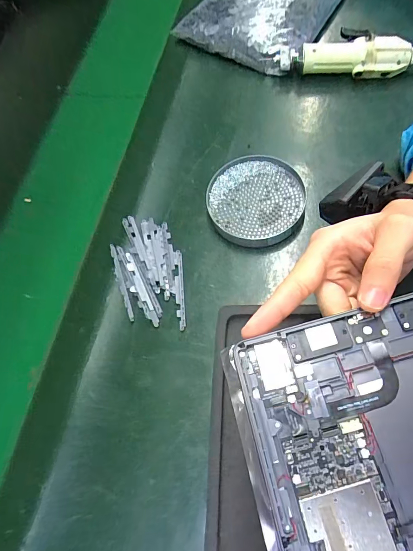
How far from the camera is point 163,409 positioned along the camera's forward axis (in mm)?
338

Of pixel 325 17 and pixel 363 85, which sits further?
pixel 325 17

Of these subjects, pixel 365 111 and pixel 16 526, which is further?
pixel 365 111

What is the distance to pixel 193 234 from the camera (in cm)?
42.0

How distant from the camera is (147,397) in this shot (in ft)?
1.14

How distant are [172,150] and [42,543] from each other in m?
0.44

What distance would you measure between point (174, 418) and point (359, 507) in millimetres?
210

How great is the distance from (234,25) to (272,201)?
0.28 metres

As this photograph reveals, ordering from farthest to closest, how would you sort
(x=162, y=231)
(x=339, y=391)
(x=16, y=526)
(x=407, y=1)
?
(x=407, y=1) → (x=162, y=231) → (x=16, y=526) → (x=339, y=391)

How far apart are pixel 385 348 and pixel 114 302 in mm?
288

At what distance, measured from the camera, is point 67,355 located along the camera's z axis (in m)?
0.38

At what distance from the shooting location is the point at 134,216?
434mm

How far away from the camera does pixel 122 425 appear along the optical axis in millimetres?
338

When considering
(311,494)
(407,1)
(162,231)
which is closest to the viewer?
(311,494)

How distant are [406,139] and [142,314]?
357 millimetres

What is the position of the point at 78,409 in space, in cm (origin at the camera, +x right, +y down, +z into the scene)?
(-12.4, 13.7, 35.1)

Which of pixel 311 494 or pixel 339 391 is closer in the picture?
pixel 311 494

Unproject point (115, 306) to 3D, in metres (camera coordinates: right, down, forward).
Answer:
(-0.095, 0.038, 0.389)

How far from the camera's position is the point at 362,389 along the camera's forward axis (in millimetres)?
182

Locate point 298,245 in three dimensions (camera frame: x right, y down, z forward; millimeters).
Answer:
(108, -32, 390)

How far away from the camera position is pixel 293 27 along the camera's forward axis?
1.665 ft

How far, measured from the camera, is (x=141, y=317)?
0.38 m

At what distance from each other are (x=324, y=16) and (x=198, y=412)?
587 millimetres
